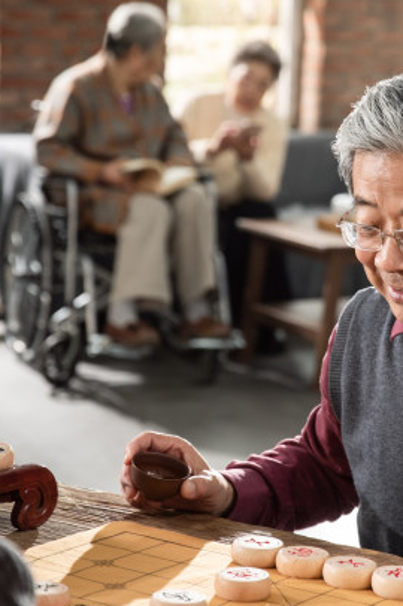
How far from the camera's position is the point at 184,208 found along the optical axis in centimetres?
592

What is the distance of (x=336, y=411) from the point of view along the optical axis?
6.75ft

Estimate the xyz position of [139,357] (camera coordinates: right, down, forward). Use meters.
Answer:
(-0.25, 0.22, 6.27)

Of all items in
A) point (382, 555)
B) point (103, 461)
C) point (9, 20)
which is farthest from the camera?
point (9, 20)

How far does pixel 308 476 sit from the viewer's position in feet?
6.82

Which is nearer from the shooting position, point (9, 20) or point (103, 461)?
point (103, 461)

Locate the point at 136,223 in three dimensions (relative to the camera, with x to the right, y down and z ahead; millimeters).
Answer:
(-246, -302, 5780)

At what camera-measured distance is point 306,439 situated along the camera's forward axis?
6.92 ft

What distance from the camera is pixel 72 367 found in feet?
18.8

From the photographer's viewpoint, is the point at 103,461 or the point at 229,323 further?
the point at 229,323

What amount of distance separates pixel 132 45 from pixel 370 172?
4161mm

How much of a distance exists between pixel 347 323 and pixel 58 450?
2940 mm

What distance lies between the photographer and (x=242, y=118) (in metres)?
6.48

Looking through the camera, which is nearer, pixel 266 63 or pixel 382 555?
pixel 382 555

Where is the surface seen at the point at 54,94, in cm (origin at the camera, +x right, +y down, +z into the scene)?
(-57, -81, 593)

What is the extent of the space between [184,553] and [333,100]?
619 cm

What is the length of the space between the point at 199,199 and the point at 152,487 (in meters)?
4.13

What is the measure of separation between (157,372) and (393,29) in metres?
2.60

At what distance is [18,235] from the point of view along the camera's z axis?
623cm

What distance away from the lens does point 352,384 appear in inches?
79.8

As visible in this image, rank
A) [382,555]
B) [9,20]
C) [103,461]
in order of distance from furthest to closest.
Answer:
[9,20] > [103,461] > [382,555]

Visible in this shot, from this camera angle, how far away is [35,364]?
6043 mm

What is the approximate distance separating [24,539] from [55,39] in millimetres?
5516
